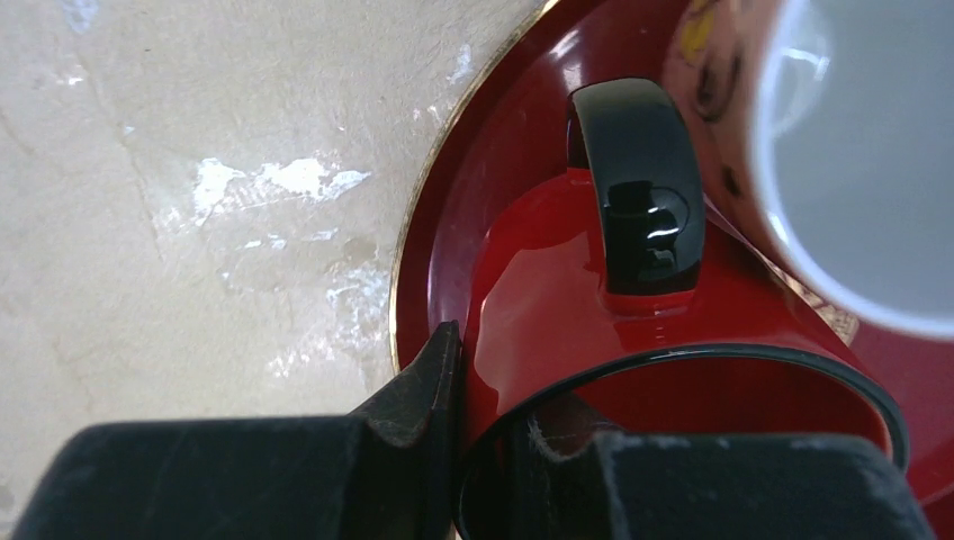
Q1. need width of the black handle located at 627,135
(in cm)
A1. 1.8 centimetres

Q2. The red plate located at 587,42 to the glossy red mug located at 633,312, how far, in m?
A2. 0.109 metres

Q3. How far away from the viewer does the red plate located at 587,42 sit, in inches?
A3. 6.2 inches

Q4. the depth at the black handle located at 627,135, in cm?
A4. 8.2 centimetres

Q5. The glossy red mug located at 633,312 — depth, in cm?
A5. 8.7 centimetres

